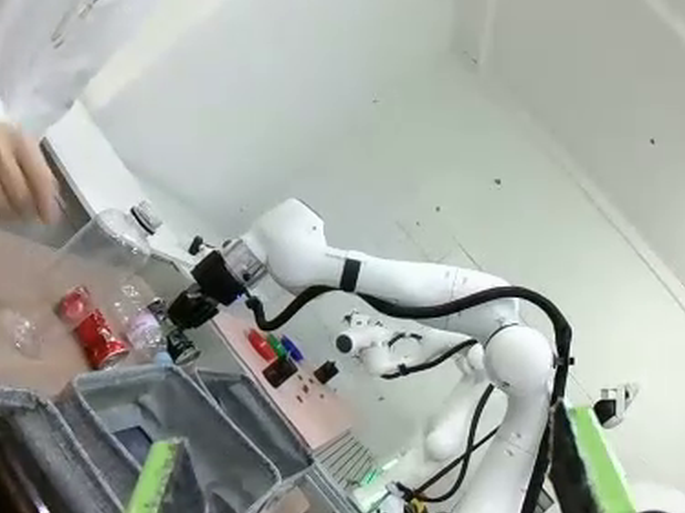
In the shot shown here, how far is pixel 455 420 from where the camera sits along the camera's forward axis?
2149mm

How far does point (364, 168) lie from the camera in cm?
348.5

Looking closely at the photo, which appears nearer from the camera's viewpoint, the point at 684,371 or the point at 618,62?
the point at 618,62

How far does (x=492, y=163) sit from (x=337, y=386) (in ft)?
4.64

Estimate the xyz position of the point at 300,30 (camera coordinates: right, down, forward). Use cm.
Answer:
(-16.9, -91.1, 255.8)

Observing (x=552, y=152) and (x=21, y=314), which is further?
(x=552, y=152)

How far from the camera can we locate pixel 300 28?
2558 millimetres

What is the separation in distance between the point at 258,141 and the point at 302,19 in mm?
761

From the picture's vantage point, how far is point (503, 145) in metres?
3.38

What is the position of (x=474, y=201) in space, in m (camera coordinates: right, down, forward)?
(0.682, -0.285, 3.382)

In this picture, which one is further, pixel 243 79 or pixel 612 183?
pixel 612 183

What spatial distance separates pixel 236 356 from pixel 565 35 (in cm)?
182.1

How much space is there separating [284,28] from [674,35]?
4.772 ft

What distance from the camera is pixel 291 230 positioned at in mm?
1072

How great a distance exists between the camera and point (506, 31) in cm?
290.4

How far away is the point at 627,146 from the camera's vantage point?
8.962ft

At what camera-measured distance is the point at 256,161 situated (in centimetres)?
327.2

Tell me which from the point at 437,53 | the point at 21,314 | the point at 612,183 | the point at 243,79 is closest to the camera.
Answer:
the point at 21,314

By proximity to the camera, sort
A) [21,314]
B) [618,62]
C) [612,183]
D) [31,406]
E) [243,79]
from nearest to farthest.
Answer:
[31,406] → [21,314] → [618,62] → [243,79] → [612,183]

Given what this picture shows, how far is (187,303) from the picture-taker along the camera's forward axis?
111.0cm

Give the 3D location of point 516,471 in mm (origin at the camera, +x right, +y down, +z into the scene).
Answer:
(254, 315, 912)

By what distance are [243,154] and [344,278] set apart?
2.22m

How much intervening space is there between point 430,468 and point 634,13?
1.71 m
